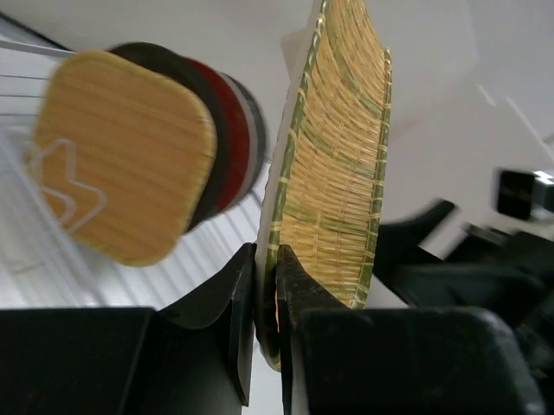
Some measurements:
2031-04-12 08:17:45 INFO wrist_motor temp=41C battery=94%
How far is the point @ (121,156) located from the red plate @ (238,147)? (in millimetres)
133 mm
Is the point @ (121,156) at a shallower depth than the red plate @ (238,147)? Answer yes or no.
yes
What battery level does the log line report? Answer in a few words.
94%
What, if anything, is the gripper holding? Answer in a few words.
A woven, straw-coloured flat item
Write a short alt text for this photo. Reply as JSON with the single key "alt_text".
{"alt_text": "A black gripper holds a woven tan item upright, with a blurry row of plate-like items in a white rack behind it."}
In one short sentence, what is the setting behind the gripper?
Behind the gripper is a white rack with slats, holding a row of flat, plate-like items.
